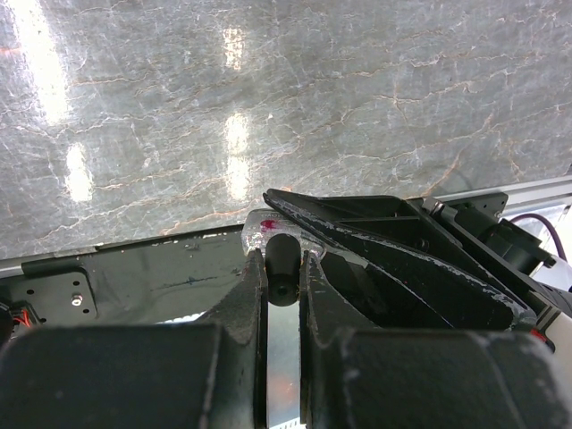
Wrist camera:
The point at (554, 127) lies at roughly 53.6 cm from the camera.
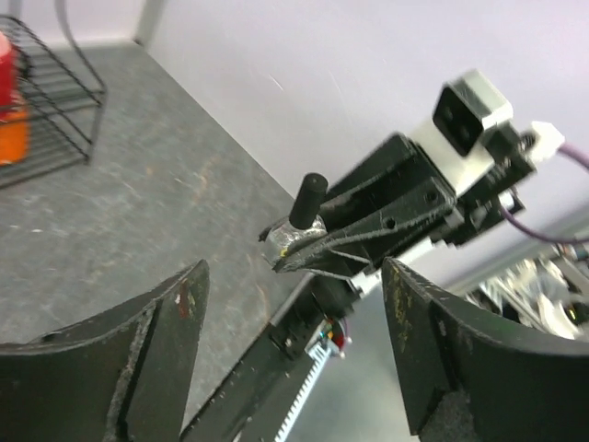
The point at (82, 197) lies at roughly 59.0 cm from the camera.
